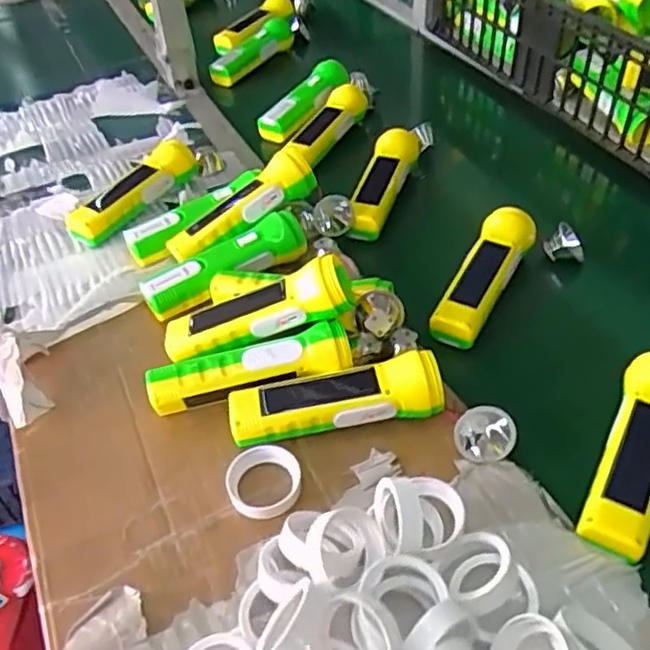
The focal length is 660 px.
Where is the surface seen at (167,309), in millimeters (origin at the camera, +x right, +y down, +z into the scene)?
(-143, -14, 601)

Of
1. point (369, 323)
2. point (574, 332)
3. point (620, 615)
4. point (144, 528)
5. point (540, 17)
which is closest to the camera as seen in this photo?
point (620, 615)

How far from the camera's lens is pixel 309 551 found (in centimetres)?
40.2

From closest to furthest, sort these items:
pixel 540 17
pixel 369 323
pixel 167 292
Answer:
pixel 369 323, pixel 167 292, pixel 540 17

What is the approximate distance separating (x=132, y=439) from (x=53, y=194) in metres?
0.342

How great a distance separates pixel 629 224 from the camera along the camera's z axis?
759mm

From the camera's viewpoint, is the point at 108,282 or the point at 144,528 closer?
the point at 144,528

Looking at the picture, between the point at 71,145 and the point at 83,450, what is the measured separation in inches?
16.76

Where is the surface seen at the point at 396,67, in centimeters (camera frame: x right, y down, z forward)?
(12.5, -44.9, 115.6)

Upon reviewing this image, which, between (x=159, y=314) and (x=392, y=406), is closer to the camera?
(x=392, y=406)

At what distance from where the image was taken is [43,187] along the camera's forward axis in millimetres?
732

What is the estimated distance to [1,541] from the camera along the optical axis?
697 mm

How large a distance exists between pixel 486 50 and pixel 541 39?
116 mm

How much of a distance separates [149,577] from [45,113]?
0.611m

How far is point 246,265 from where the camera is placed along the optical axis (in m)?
0.620

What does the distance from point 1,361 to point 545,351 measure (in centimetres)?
62.8

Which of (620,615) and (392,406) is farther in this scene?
(392,406)

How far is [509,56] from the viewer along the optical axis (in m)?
0.815

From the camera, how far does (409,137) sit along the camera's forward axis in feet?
2.417

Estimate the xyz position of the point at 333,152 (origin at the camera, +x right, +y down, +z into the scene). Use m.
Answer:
(0.010, -0.205, 0.787)

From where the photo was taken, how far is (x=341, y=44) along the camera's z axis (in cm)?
106.5

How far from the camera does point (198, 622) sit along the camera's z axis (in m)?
0.418

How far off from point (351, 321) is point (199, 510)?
0.201 m
